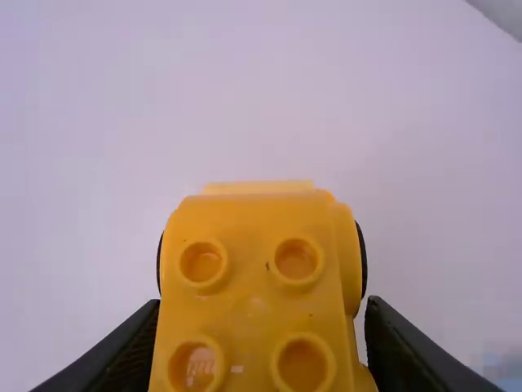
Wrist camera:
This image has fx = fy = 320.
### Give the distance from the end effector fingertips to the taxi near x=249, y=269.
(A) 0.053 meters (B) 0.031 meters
B

